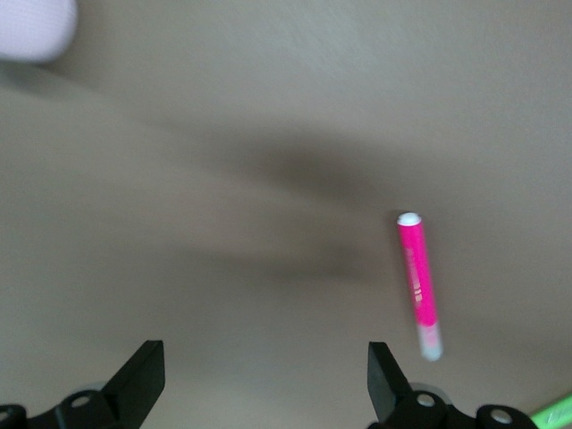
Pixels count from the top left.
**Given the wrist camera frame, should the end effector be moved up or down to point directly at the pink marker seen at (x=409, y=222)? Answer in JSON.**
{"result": "up"}

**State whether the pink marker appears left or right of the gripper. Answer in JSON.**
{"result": "right"}

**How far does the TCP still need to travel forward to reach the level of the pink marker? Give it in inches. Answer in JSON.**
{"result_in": 3.9}

